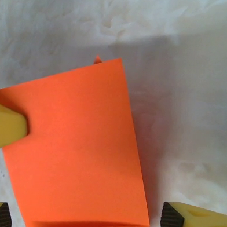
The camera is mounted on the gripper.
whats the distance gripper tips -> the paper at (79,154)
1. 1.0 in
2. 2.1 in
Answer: 2
